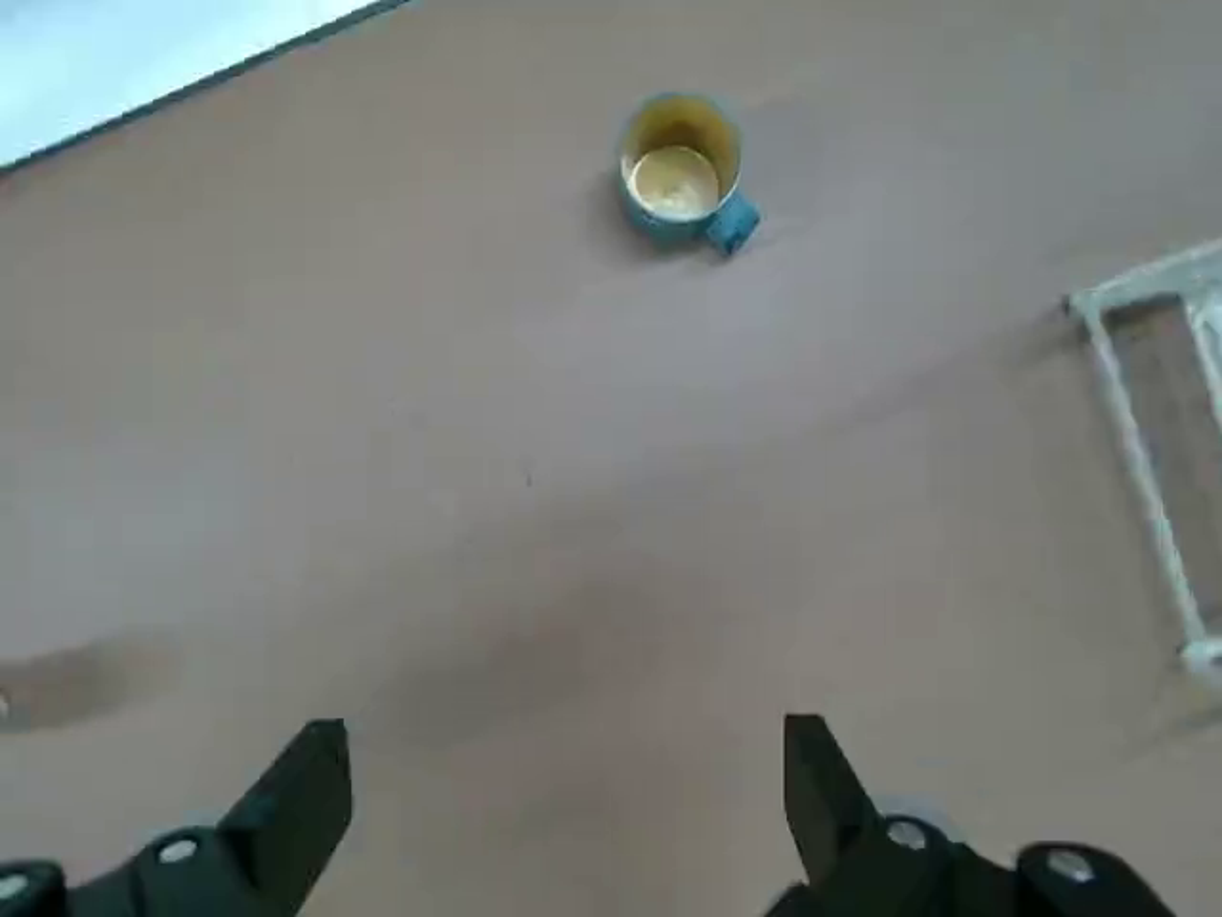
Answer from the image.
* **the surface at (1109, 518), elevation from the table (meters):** 0.000
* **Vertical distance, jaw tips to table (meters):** 0.431
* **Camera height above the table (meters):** 0.582
